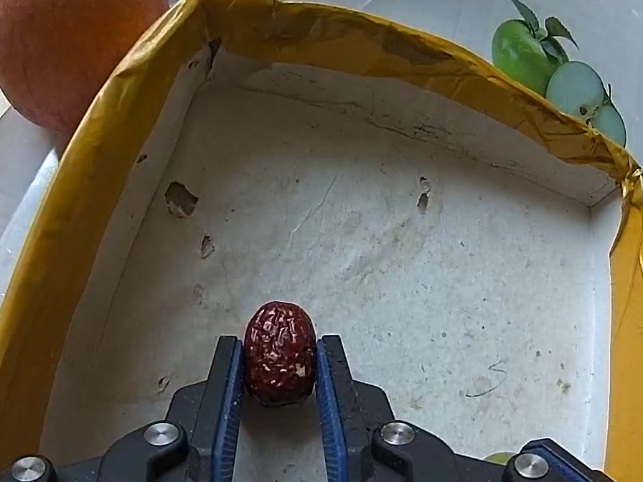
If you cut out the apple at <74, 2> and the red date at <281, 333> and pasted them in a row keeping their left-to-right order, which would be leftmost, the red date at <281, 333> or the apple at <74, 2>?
The apple

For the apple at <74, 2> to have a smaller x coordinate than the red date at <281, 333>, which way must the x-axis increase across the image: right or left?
Right

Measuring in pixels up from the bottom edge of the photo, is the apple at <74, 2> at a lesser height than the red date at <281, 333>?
No

